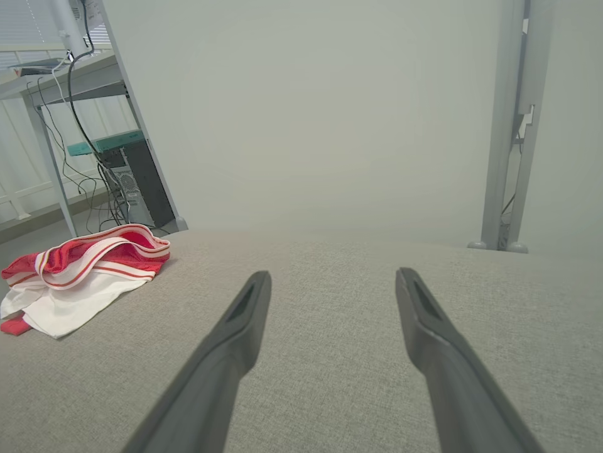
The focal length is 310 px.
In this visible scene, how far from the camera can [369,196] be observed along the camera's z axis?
705mm

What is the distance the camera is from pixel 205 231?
597 millimetres

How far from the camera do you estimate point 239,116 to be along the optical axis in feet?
2.625

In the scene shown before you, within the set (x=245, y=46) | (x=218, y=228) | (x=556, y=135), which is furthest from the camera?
(x=218, y=228)

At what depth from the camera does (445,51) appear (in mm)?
525

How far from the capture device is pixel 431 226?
2.151 feet

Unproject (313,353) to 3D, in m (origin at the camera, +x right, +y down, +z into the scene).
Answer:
(0.009, 0.100, 0.237)

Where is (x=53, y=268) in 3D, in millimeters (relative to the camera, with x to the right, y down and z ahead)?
(-282, 48, 370)

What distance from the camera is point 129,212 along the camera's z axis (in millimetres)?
1760

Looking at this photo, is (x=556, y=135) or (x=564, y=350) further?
(x=556, y=135)

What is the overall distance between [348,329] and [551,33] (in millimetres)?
541

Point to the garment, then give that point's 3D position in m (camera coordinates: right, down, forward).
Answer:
[85, 277], at (-0.262, 0.063, 0.394)

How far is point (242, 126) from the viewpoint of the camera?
2.655 ft

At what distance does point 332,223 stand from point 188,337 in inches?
21.42

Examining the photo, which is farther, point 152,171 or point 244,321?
point 152,171

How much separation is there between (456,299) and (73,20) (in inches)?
54.59

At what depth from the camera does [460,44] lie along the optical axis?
1.675 feet

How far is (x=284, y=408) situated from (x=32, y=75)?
1383 millimetres
